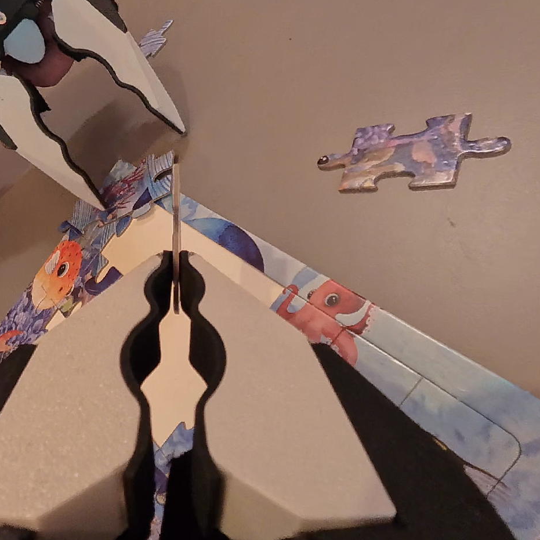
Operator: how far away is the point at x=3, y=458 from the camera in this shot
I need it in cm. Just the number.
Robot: 6.2
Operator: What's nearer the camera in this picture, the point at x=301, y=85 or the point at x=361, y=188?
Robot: point at x=361, y=188
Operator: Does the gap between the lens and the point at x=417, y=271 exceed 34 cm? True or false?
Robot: False
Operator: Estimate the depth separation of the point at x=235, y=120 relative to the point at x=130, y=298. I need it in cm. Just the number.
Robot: 18.4
